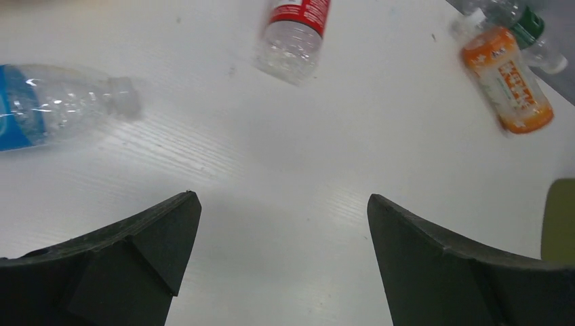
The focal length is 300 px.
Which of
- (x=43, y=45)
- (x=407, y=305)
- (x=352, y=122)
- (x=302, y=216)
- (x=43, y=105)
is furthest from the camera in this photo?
(x=352, y=122)

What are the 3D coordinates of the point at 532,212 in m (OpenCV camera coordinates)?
(0.454, 0.087, 0.548)

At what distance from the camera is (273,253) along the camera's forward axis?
0.345 m

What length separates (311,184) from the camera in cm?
36.6

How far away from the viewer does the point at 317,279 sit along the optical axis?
36.7 cm

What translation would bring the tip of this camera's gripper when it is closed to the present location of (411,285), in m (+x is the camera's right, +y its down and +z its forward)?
(0.043, 0.022, -0.055)

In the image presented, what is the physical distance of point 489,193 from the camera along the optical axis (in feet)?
1.641

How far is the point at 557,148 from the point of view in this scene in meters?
0.585

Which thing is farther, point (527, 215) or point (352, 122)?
point (527, 215)

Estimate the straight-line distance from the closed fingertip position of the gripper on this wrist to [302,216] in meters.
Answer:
0.217

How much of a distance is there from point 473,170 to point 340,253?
28.1cm

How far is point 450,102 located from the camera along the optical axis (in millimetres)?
466

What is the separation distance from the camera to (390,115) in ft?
1.369

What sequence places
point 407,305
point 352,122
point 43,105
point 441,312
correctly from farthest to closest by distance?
point 352,122
point 43,105
point 407,305
point 441,312

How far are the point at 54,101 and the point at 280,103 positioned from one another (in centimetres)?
21.4

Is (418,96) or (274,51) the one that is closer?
(274,51)

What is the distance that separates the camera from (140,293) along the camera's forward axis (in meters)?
0.095

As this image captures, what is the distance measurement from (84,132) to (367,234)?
0.345 m

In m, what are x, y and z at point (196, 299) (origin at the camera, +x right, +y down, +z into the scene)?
(-0.101, 0.140, 0.310)

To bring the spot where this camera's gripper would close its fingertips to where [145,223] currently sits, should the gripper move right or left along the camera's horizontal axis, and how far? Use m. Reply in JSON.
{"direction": "left", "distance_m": 0.045}

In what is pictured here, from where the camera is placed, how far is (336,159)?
0.381 metres

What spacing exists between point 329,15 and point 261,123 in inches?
6.81

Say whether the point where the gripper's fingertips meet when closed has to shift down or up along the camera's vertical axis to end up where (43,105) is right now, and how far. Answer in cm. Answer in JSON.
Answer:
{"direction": "up", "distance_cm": 6.4}

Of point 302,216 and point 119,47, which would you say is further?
point 302,216

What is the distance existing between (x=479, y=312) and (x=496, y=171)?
551 millimetres

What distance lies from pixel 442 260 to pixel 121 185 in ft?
0.962
